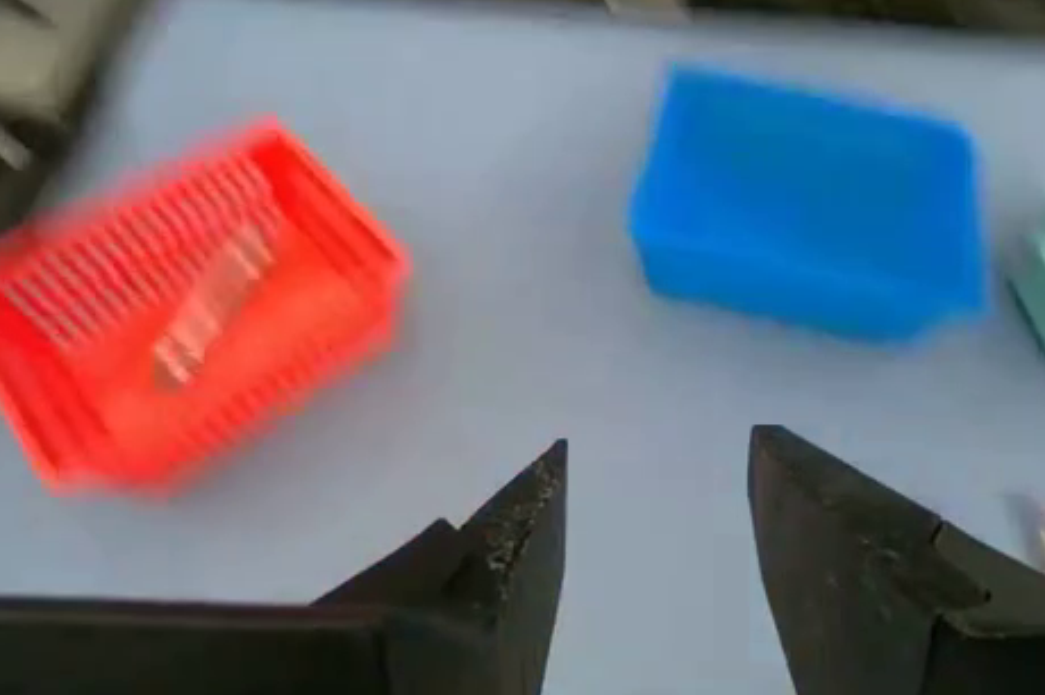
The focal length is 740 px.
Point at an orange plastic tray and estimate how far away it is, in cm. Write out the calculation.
Location: (60, 305)
Opposite edges: (120, 200), (259, 423)
Span in the image = sqrt((259 - 120)^2 + (423 - 200)^2) = 263 px
True span ≈ 11.5 cm
Depth = focal length * true span / span in the image = 740 * 11.5 / 263 = 32.4 cm
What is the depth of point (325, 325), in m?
0.297
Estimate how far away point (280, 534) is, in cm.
29.6
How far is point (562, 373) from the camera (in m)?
0.338
